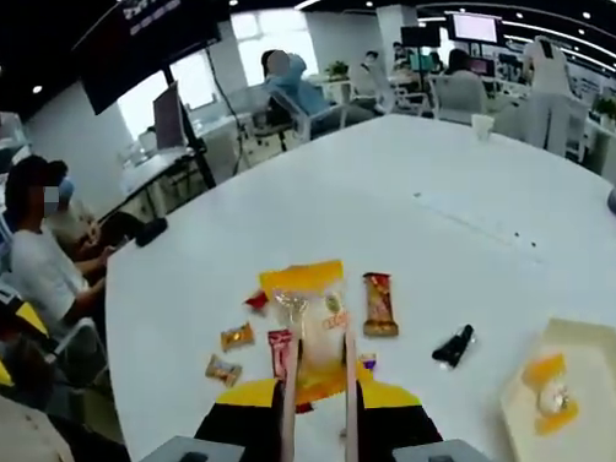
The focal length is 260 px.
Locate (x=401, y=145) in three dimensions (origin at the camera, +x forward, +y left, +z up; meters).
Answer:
(0.680, -0.263, 0.251)

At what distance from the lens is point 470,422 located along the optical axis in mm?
147

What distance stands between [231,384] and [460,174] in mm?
567

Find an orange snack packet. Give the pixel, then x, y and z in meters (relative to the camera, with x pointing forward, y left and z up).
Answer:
[309, 310], at (0.115, -0.001, -0.036)

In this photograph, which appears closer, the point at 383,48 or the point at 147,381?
the point at 147,381

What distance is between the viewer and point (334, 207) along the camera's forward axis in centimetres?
47.2

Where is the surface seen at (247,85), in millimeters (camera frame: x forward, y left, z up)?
(4175, 1126, 2722)

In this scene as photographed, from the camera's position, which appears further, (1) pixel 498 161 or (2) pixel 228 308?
(1) pixel 498 161

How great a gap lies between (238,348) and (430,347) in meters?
0.212

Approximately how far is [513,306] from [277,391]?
11.39 inches

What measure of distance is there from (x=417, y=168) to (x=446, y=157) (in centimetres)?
11.3

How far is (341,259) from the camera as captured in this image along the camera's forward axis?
357 mm

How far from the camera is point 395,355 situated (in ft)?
0.740

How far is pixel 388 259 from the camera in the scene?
1.108 feet

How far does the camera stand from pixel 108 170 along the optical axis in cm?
325.7

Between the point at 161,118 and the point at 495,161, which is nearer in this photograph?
the point at 495,161

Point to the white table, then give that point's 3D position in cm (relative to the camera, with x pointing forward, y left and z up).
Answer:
(412, 202), at (43.3, -18.5, 5.3)

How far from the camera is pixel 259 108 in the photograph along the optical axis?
258.7cm

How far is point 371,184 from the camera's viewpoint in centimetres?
51.6
